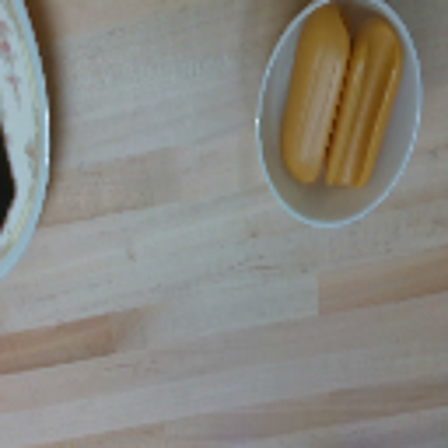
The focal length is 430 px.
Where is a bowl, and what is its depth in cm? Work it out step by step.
Location: (316, 204)
Edges: (257, 113), (418, 113)
Size in pixels = 418 - 257 = 161 px
True size ≈ 11.0 cm
Distance from the camera = focal length × true size / size in pixels = 430 × 11.0 / 161 = 29.4 cm
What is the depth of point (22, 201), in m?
0.34
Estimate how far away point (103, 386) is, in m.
0.43
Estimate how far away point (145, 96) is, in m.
0.33
